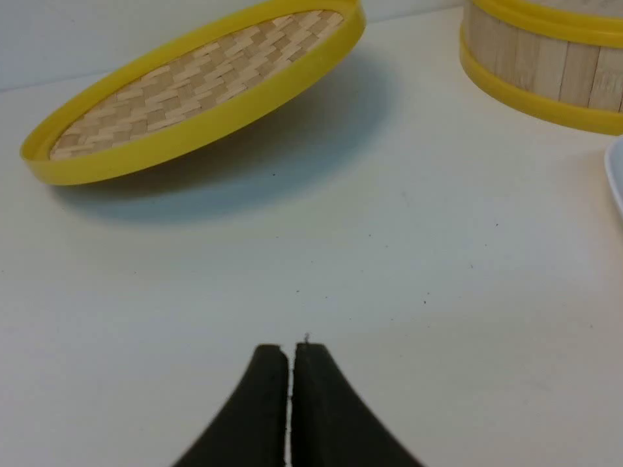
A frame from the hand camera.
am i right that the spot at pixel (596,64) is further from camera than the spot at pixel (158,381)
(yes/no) Yes
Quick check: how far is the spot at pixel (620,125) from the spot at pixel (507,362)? 0.194 m
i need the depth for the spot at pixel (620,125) 0.375 m
